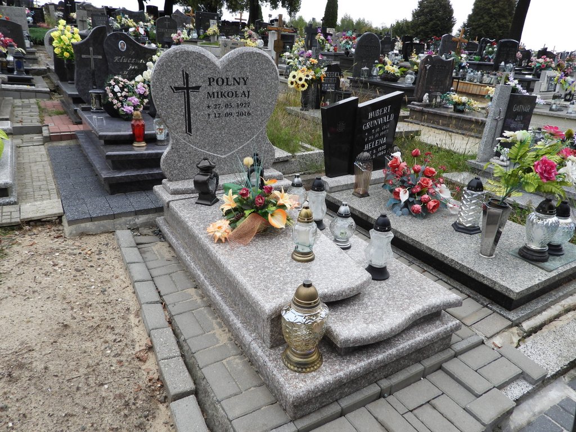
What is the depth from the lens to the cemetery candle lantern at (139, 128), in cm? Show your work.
Edge pixels: (137, 110), (139, 147)
Physical size parallel to the image plane ≈ 33.2 cm
Size in pixels = √((139 - 137)² + (147 - 110)²) = 37 px
Focal length ≈ 400 px
Depth = focal length · physical size / size in pixels = 400 · 33.2 / 37 = 358.9 cm
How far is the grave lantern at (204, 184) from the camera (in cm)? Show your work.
Edge pixels: (206, 157), (205, 205)
Physical size parallel to the image plane ≈ 31.5 cm
Size in pixels = √((206 - 205)² + (205 - 157)²) = 48 px
Depth = focal length · physical size / size in pixels = 400 · 31.5 / 48 = 262.5 cm
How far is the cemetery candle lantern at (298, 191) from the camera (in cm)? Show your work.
Edge pixels: (296, 173), (298, 209)
Physical size parallel to the image plane ≈ 24.8 cm
Size in pixels = √((298 - 296)² + (209 - 173)²) = 36 px
Depth = focal length · physical size / size in pixels = 400 · 24.8 / 36 = 275.6 cm
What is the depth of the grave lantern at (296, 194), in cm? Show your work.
Edge pixels: (297, 173), (298, 210)
Physical size parallel to the image plane ≈ 25.5 cm
Size in pixels = √((298 - 297)² + (210 - 173)²) = 37 px
Depth = focal length · physical size / size in pixels = 400 · 25.5 / 37 = 275.7 cm
